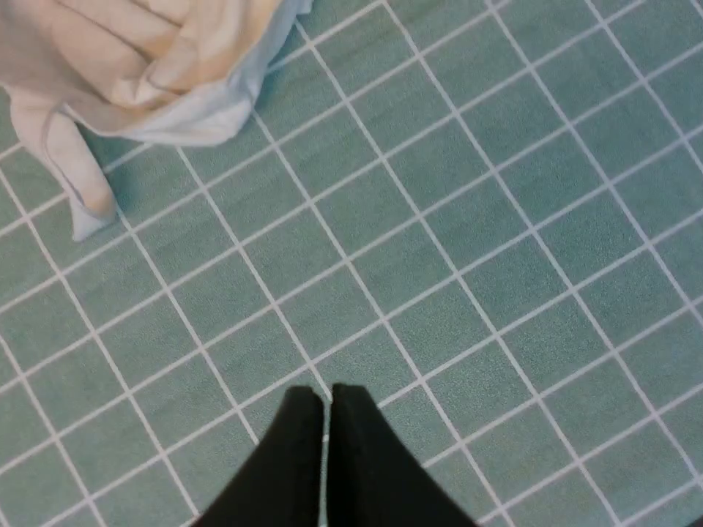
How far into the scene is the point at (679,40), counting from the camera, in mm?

I'd say 380 millimetres.

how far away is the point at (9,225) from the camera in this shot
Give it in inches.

It's roughly 14.6 inches from the lens.

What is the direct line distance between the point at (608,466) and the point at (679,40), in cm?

My estimate is 23.7 centimetres.

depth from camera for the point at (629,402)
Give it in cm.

I'd say 36.5 centimetres.

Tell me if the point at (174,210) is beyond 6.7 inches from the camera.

Yep.

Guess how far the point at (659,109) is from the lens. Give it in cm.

About 37.8 centimetres from the camera.

